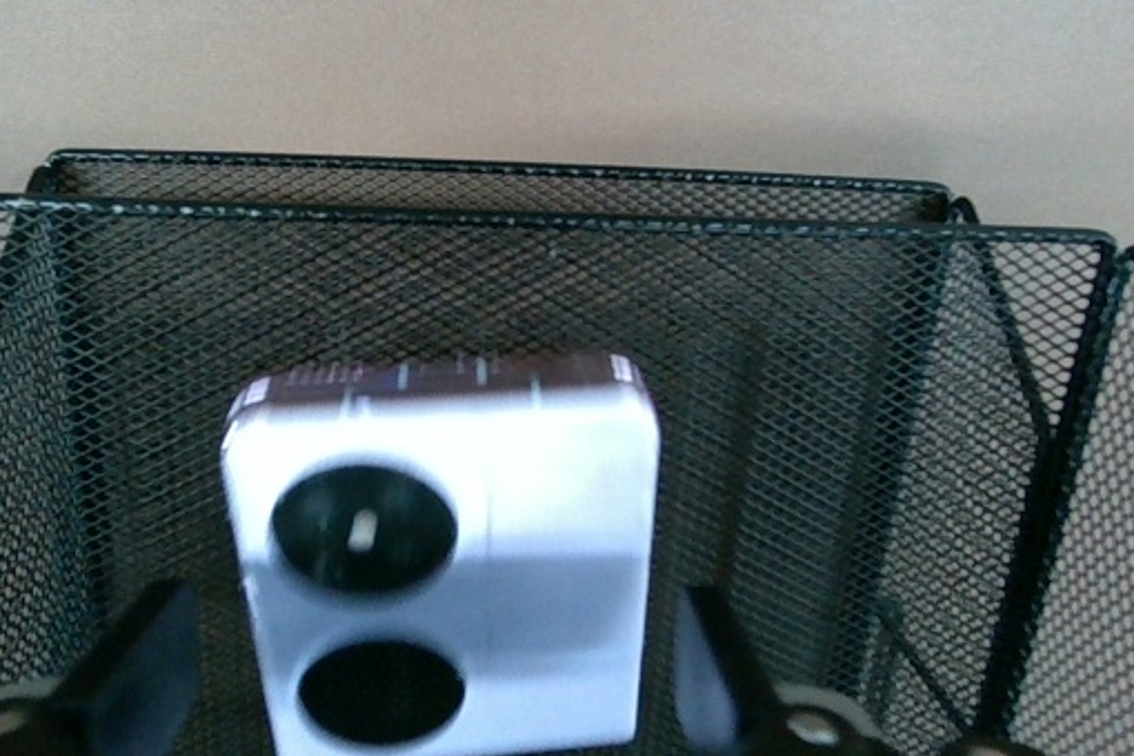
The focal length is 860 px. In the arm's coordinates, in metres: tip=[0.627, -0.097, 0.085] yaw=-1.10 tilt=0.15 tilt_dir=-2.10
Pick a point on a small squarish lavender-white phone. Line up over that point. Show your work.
Small squarish lavender-white phone: at (530, 505)
Spot straight below the gripper: (444, 610)
Gap right in the picture ≈ 0.015 m
Gap up in the picture ≈ 0.029 m
Picture right, in the arm's axes = (cos(yaw), sin(yaw)) = (cos(-1.10), sin(-1.10)) = (0.454, -0.891)
Picture up, in the arm's axes = (-sin(yaw), cos(yaw)) = (0.891, 0.454)
Move = gap right × picture right + gap up × picture up = 0.015 × (0.454, -0.891) + 0.029 × (0.891, 0.454) = (0.033, 0.000) m
Goal = tip + move = (0.627, -0.097) + (0.033, 0.000) = (0.660, -0.097) m
Length of the move = √(0.033² + 0.000²) = 0.033 m
Lined up before the move (within 0.02 m)? 0.033 ≥ 0.02, so no
